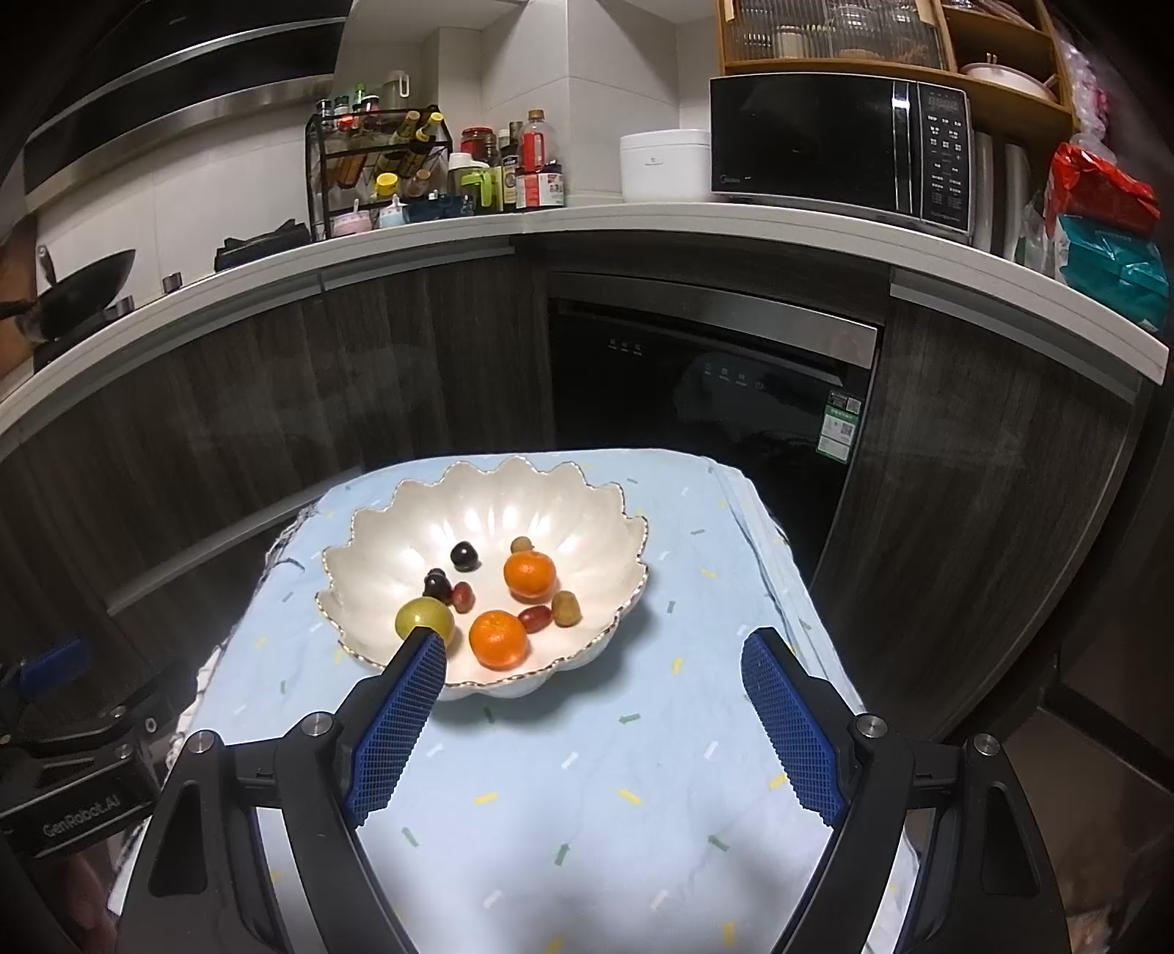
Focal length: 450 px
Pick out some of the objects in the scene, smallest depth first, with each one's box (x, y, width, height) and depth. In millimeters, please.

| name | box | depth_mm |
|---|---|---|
| orange tangerine | [468, 609, 62, 60] | 317 |
| green round fruit | [395, 597, 59, 47] | 322 |
| orange tangerine | [503, 550, 53, 50] | 373 |
| dark purple grape | [423, 572, 30, 33] | 374 |
| dark purple grape | [451, 541, 28, 31] | 414 |
| white scalloped bowl | [317, 457, 331, 243] | 459 |
| white rice cooker | [620, 128, 96, 75] | 676 |

